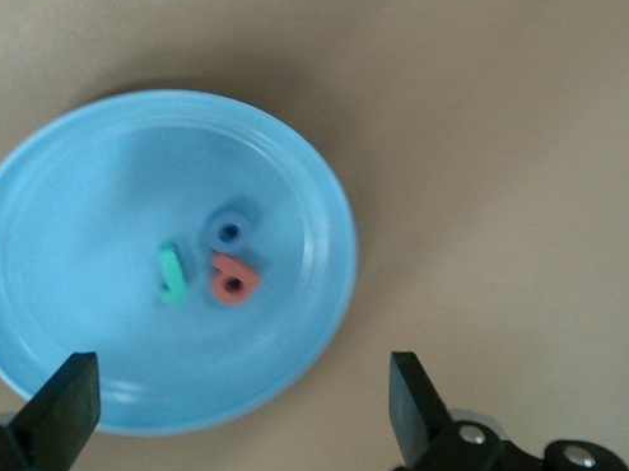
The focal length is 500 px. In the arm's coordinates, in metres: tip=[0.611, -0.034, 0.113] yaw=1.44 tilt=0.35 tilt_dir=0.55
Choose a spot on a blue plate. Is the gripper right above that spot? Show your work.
Blue plate: pixel (130, 176)
Going straight down, the gripper lands at: (210, 220)
Offset right in the image ≈ -0.039 m
Offset up in the image ≈ 0.028 m
Image right, in the arm's axes = (cos(yaw), sin(yaw)) = (cos(1.44), sin(1.44)) = (0.130, 0.991)
Image up, in the arm's axes = (-sin(yaw), cos(yaw)) = (-0.991, 0.130)
Move = offset right × image right + offset up × image up = -0.039 × (0.130, 0.991) + 0.028 × (-0.991, 0.130) = (-0.033, -0.035) m
Goal = tip + move = (0.611, -0.034) + (-0.033, -0.035) = (0.578, -0.069) m
Distance to move = √((-0.033)² + (-0.035)²) = 0.048 m
Lined up (within 0.02 m)? 0.048 ≥ 0.02, so no
